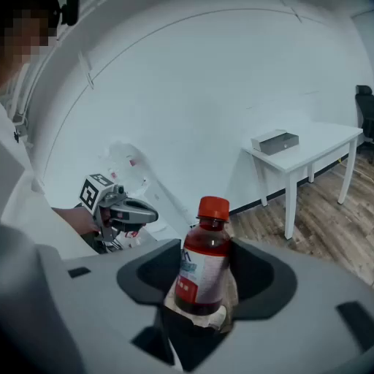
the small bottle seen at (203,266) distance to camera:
3 inches
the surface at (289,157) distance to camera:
16 inches
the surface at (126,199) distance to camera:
11 inches
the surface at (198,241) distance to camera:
4 inches
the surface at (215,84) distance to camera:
27 inches
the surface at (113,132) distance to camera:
38 inches
